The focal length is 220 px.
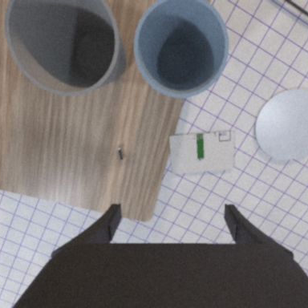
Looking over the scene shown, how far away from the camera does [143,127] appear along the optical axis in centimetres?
28.7

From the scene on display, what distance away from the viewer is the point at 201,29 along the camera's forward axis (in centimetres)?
19.2

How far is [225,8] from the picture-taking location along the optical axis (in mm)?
243

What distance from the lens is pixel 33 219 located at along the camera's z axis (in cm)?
34.1

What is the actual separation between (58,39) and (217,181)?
25.4 cm

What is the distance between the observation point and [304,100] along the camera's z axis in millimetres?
259

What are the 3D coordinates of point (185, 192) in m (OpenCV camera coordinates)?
(0.047, 0.056, 0.311)

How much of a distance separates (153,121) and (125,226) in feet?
0.546

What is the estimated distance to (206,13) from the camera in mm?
166

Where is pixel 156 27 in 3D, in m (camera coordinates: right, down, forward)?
(0.003, -0.111, 0.190)

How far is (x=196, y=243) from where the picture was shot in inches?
3.13

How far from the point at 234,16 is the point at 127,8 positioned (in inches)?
4.91

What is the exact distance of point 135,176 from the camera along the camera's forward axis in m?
0.308

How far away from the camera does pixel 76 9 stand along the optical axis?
8.21 inches

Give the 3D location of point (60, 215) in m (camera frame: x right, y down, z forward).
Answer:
(-0.137, 0.092, 0.336)
